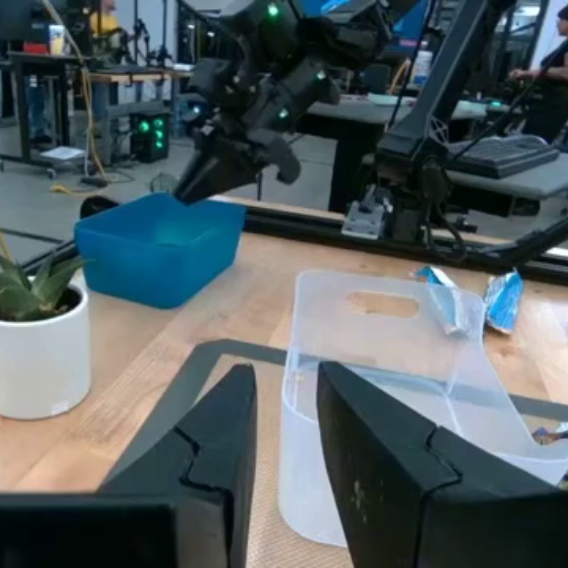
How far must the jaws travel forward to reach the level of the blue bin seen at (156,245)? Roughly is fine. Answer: Approx. 15 in.
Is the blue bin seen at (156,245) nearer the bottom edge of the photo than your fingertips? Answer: No.
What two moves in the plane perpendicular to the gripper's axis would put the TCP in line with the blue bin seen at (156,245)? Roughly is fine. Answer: Left by 3 in / down by 3 in.
